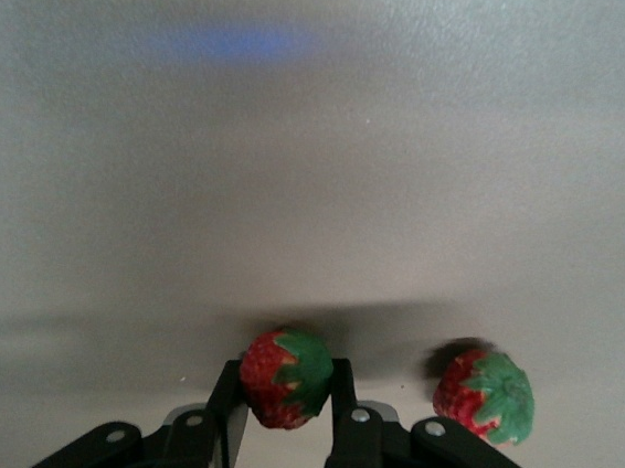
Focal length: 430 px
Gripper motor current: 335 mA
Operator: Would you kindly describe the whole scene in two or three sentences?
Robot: A black gripper at the bottom of the view has a red strawberry with a green leafy top between its fingers. A second, similar strawberry lies to the right on a plain greyish surface. There is a faint blue glow near the top of the picture.
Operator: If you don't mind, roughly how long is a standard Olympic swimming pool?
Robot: About 50 metres
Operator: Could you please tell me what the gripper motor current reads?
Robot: The gripper motor current reads 335 mA.
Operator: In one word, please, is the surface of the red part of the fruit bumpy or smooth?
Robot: Bumpy
Operator: From the viewpoint of this shot, is the strawberry at pixel x=284, y=378 under 30 cm away?
Robot: Yes.
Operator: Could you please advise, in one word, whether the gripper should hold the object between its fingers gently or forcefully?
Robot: Gently
